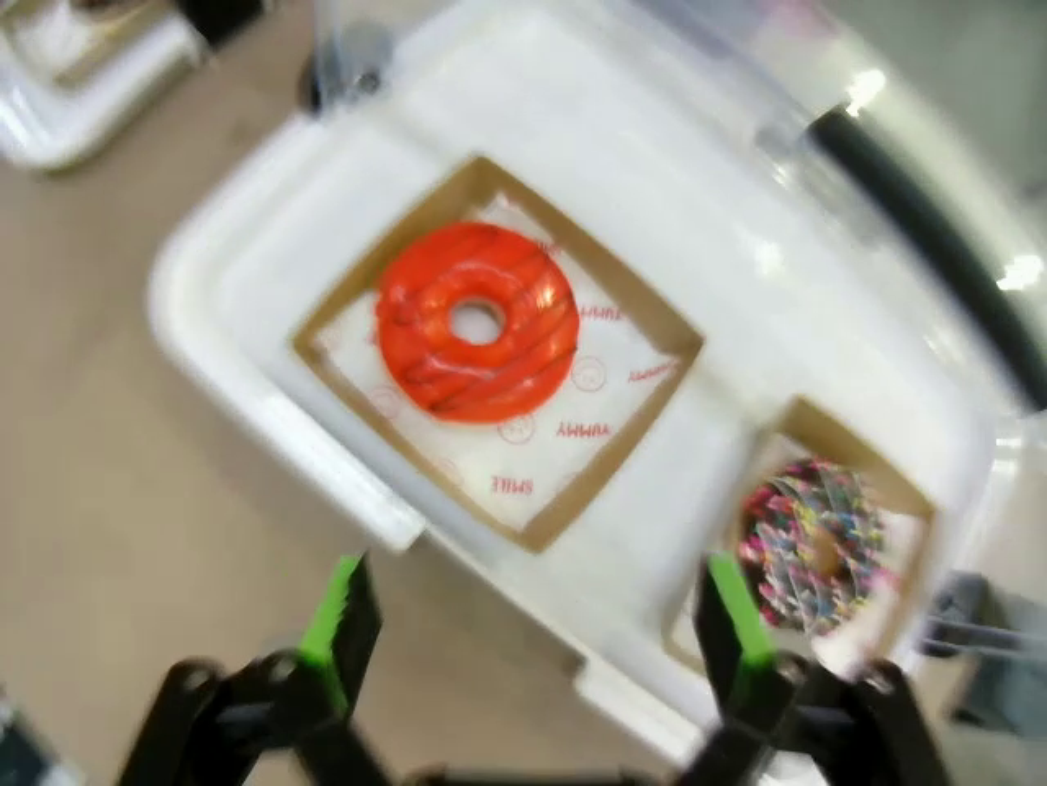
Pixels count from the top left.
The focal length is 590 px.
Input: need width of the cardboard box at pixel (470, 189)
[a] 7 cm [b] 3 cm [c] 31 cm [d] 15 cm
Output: d
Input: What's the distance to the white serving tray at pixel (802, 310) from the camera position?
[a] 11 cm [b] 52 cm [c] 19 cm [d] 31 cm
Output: d
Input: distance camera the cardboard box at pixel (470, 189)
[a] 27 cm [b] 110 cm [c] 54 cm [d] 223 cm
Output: a
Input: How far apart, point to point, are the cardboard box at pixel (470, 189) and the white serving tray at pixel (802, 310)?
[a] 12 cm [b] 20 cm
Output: b
